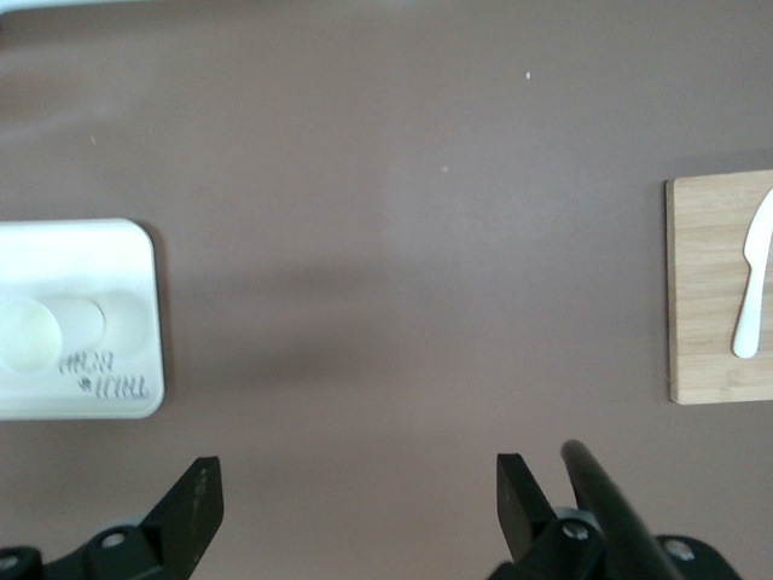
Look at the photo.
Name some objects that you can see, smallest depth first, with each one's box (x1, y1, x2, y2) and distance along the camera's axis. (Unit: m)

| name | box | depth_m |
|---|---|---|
| white cup | [0, 297, 105, 375] | 0.465 |
| white knife | [732, 190, 773, 359] | 0.468 |
| wooden cutting board | [667, 170, 773, 405] | 0.470 |
| white tray | [0, 220, 164, 419] | 0.516 |

